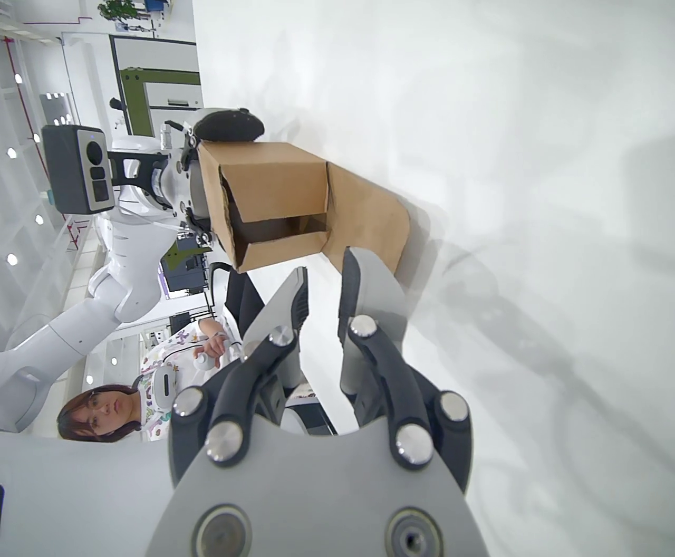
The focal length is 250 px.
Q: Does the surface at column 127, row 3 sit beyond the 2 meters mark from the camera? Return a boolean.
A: True
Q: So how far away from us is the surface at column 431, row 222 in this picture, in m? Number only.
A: 0.121
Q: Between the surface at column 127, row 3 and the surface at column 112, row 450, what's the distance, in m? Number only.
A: 4.905
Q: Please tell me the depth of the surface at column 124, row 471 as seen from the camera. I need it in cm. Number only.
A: 32.6
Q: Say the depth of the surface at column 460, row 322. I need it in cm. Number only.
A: 11.9
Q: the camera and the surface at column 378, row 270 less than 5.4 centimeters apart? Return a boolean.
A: False
